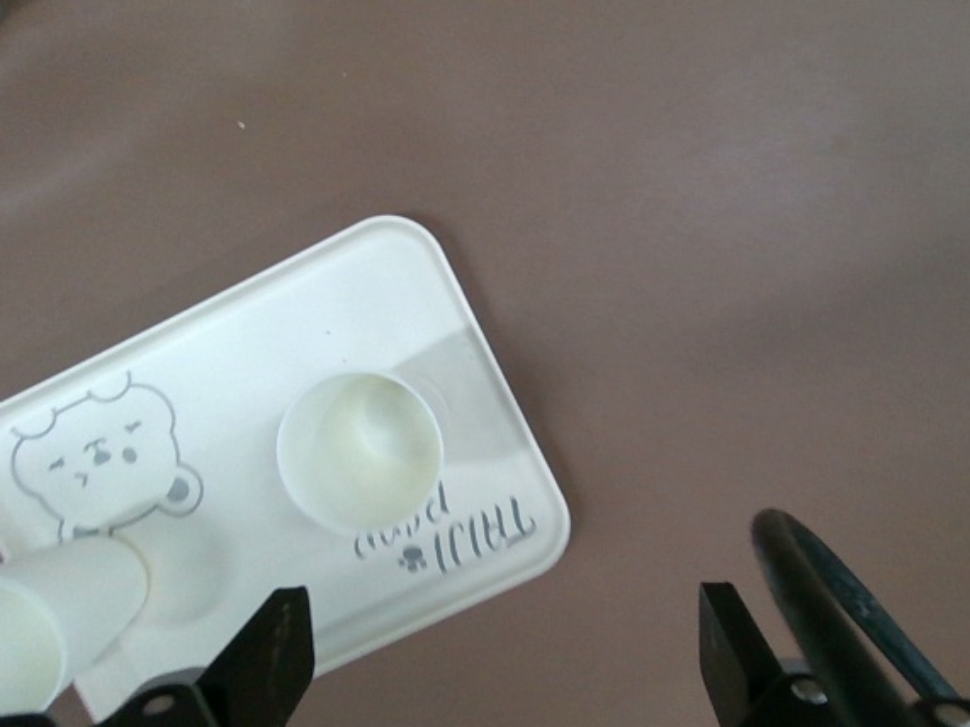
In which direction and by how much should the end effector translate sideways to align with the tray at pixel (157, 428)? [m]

About 0.216 meters to the left, I think.

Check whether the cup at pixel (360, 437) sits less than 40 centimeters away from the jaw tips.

Yes.

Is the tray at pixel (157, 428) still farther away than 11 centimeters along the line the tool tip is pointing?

Yes.

